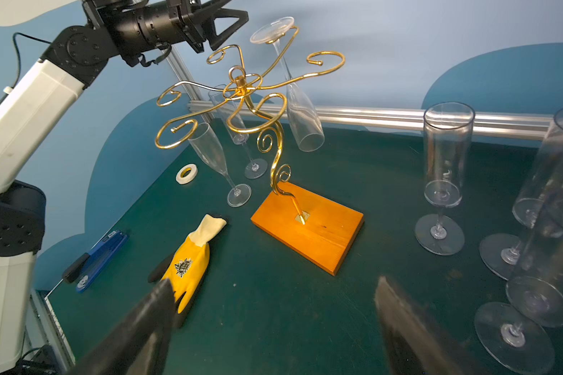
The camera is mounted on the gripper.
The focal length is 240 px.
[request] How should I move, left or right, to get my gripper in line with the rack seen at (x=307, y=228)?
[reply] right
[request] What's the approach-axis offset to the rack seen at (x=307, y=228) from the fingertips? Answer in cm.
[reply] 31.3
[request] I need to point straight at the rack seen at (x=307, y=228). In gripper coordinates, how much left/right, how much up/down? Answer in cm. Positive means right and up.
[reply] 7.6, -25.2
